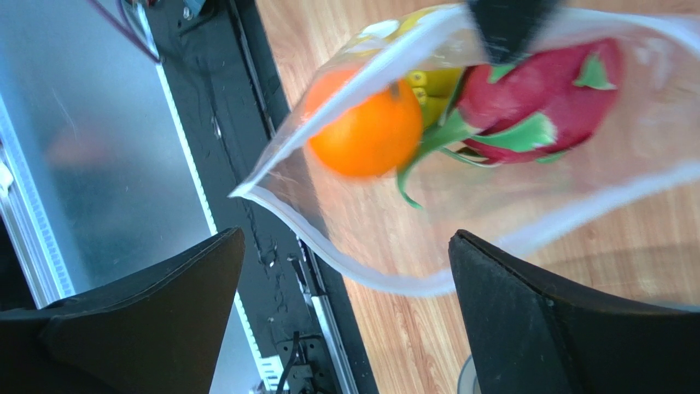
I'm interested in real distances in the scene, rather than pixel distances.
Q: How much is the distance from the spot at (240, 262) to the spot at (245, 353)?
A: 0.415 m
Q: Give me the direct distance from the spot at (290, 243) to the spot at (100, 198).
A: 0.335 m
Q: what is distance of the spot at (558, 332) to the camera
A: 0.072 m
